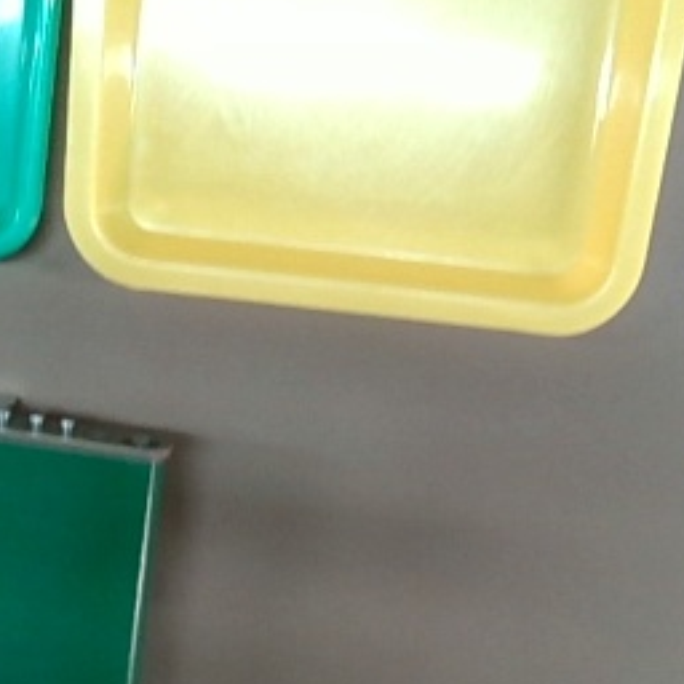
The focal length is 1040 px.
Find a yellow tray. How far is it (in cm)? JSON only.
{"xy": [383, 30], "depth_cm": 46.8}
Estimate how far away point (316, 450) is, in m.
0.524
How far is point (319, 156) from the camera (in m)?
0.485
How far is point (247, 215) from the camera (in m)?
0.493
